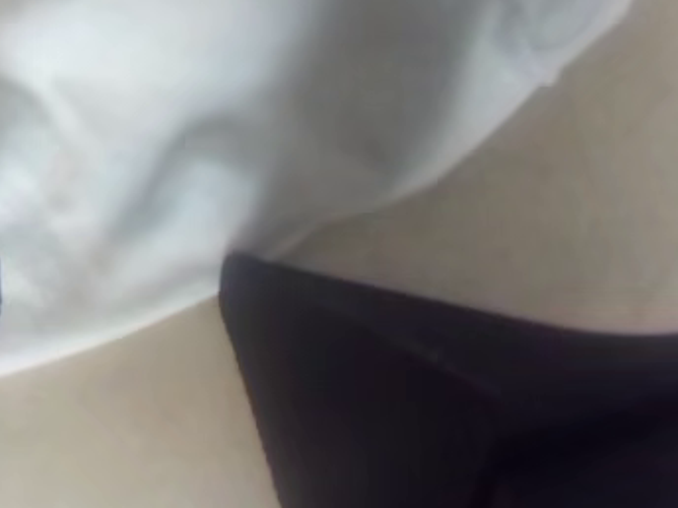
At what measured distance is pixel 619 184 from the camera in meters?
0.093

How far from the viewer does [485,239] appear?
97mm

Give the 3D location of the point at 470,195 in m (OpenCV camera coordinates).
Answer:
(0.019, -0.008, 0.097)

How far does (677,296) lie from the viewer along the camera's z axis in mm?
97

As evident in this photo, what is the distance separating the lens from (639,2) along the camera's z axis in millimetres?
87

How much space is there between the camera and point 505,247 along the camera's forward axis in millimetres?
97

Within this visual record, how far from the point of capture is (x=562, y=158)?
0.304 ft

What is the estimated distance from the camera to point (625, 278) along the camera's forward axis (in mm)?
96

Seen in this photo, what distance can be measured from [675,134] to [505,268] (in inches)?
1.26

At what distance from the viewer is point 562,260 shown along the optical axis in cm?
9.6

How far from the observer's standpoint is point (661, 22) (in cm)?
8.7

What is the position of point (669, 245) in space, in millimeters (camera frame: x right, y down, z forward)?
(51, 2, 95)

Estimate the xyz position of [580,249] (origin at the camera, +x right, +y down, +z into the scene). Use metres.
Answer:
(0.036, 0.001, 0.095)
